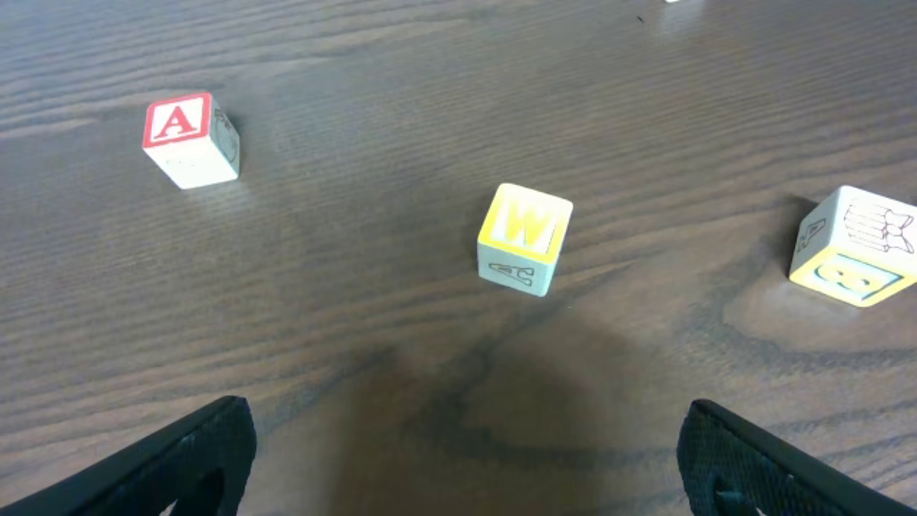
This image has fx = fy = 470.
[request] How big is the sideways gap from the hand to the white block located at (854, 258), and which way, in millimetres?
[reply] Best guess: 142 millimetres right.
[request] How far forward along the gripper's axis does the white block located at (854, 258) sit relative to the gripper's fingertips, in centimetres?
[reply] 7.9 centimetres forward.
